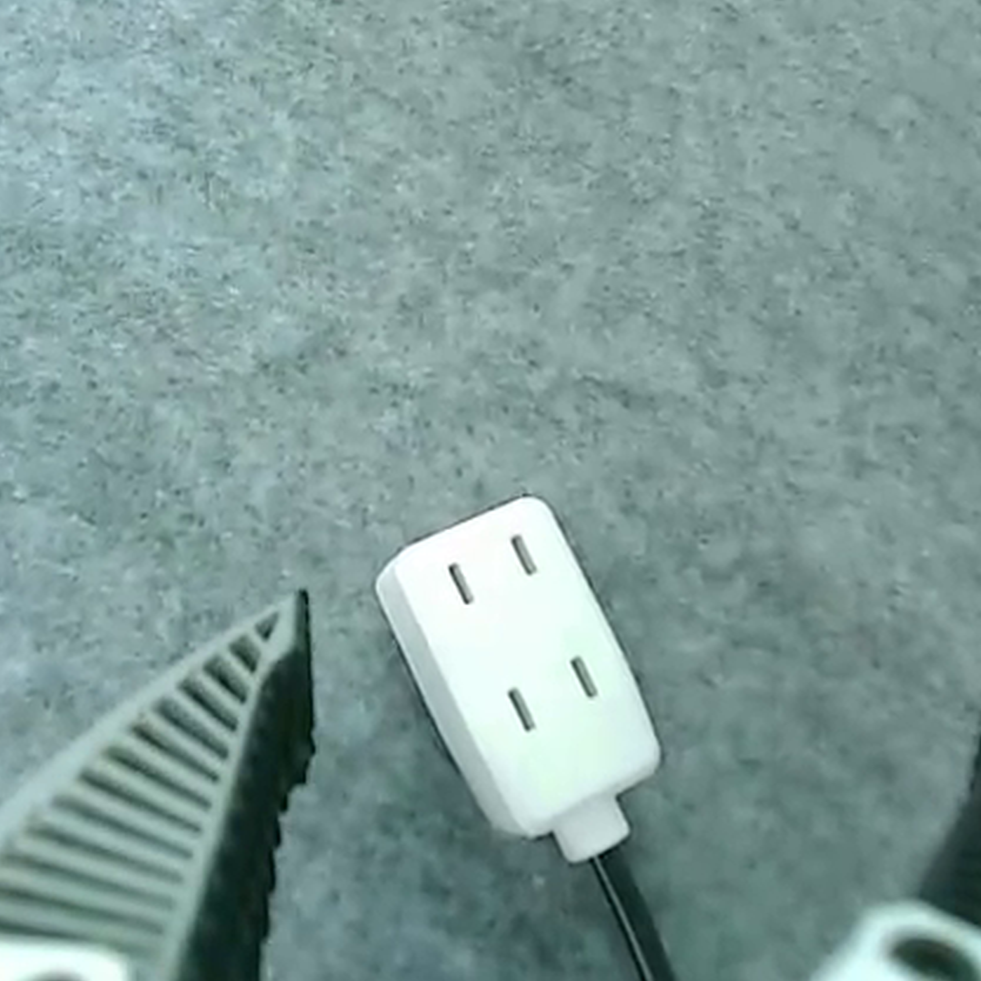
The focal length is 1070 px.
### For my depth test, please say which of the small white rectangular outlet socket near 516,666 and the grey carpet-like table near 147,222 is the farther object. Reply in plain English.
Comparing how far the small white rectangular outlet socket near 516,666 and the grey carpet-like table near 147,222 are from the camera, the farther is the grey carpet-like table.

### What does the small white rectangular outlet socket near 516,666 measure across? (in centimeters) Reply in plain English.
Measured across, the small white rectangular outlet socket near 516,666 comes to 2.7 cm.

### What's the physical length of the small white rectangular outlet socket near 516,666? (in centimeters) Reply in plain English.
The length of the small white rectangular outlet socket near 516,666 is about 4.8 cm.

